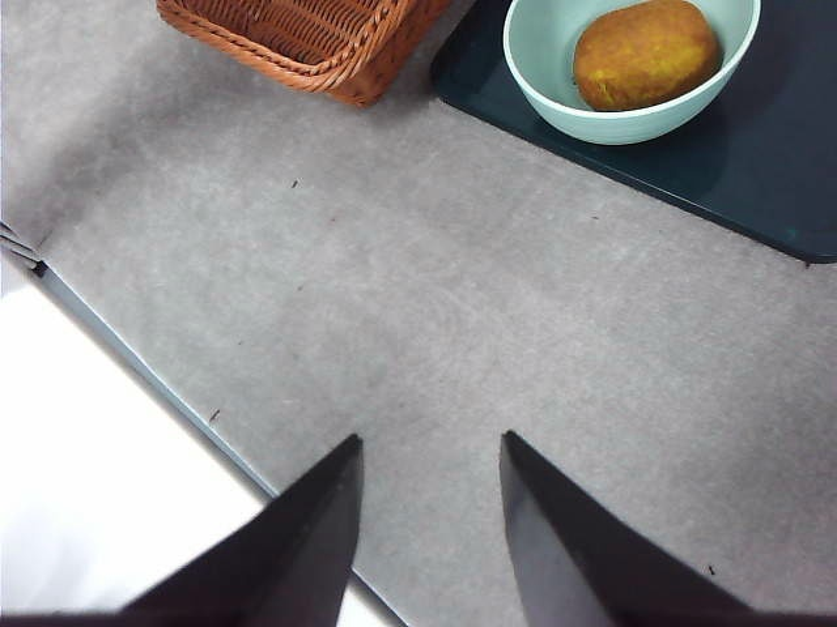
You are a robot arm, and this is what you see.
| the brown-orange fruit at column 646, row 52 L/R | right |
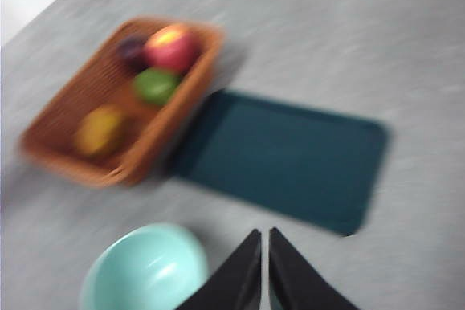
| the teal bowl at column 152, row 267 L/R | left |
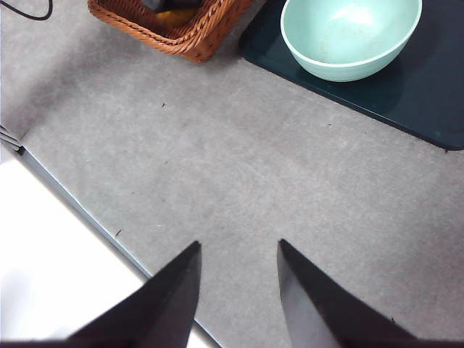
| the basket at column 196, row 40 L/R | left |
